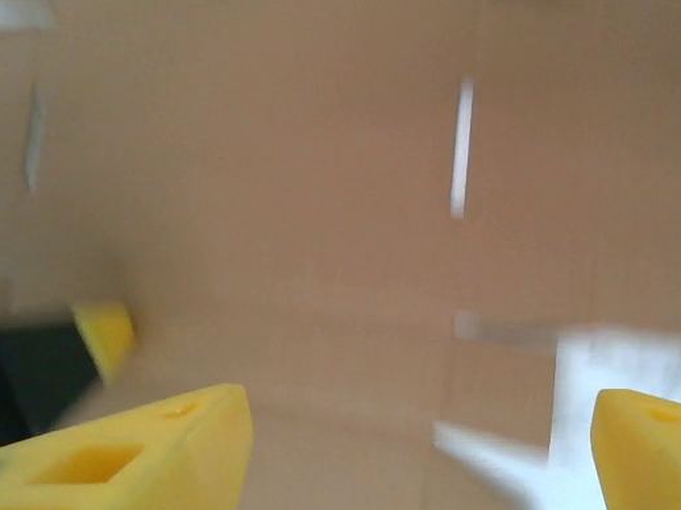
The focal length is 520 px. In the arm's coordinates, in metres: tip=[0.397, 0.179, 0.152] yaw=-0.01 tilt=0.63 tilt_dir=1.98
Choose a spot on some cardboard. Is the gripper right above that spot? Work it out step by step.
Cardboard: at (250, 81)
Going straight down, the gripper lands at: (516, 340)
Offset right in the picture ≈ -0.137 m
Offset up in the picture ≈ 0.132 m
Picture right, in the arm's axes = (cos(yaw), sin(yaw)) = (cos(-0.01), sin(-0.01)) = (1.000, -0.010)
Picture up, in the arm's axes = (-sin(yaw), cos(yaw)) = (0.010, 1.000)
Move = offset right × picture right + offset up × picture up = -0.137 × (1.000, -0.010) + 0.132 × (0.010, 1.000) = (-0.136, 0.133) m
New position = tip + move = (0.397, 0.179) + (-0.136, 0.133) = (0.261, 0.312) m
Distance to move = √((-0.136)² + 0.133²) = 0.190 m
Lined up (within 0.02 m)? 0.190 ≥ 0.02, so no
